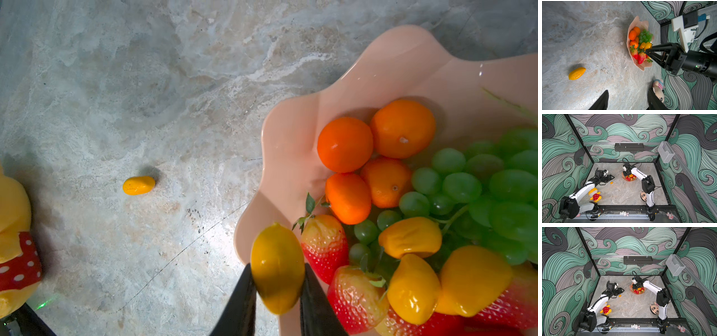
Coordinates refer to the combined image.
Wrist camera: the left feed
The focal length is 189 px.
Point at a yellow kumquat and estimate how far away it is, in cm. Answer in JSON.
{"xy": [277, 267], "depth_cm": 7.9}
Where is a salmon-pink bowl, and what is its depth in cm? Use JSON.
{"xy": [407, 57], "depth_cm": 12.9}
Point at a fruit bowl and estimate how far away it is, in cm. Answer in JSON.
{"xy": [290, 139], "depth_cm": 15.5}
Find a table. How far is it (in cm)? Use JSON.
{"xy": [116, 87], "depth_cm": 26.0}
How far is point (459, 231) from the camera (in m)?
0.135
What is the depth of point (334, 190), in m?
0.157
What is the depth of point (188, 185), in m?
0.236
